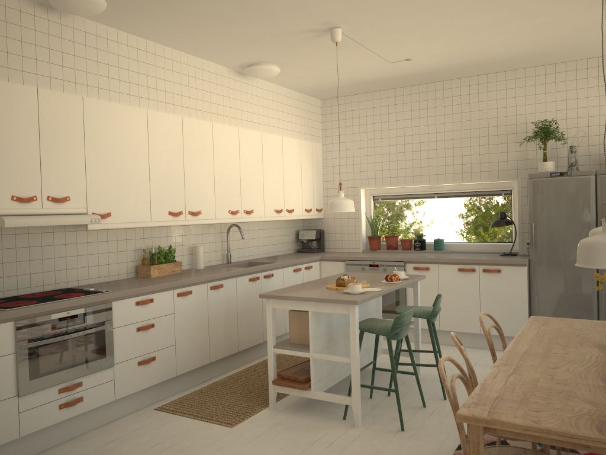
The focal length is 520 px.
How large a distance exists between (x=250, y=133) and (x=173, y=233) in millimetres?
1346

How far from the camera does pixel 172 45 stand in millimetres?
4470

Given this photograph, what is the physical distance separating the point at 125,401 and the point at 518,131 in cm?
460

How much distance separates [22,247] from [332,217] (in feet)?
12.7

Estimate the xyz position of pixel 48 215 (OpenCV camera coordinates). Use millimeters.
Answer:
(-1651, -50, 3401)

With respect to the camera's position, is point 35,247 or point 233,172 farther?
point 233,172

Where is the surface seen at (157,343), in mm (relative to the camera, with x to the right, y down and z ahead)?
(-1119, 925, 4040)

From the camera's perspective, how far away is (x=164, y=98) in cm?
445

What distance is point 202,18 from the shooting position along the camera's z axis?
3869 millimetres

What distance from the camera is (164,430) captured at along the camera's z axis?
140 inches

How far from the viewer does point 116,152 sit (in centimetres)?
401

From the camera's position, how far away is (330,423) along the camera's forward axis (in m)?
3.60

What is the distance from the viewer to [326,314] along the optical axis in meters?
3.88

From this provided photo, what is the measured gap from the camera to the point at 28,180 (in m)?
3.41

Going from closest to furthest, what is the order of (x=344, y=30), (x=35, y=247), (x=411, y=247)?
(x=35, y=247), (x=344, y=30), (x=411, y=247)

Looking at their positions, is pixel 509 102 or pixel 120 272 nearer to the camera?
pixel 120 272

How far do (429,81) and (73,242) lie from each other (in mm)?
4149

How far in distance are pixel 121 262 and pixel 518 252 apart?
4023mm

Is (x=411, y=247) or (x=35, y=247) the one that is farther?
(x=411, y=247)

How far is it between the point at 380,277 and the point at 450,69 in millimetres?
2439

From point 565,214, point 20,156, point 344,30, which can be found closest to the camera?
point 20,156

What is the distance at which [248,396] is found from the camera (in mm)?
4139

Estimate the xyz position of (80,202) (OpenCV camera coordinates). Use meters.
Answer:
(-1.59, -0.15, 3.73)
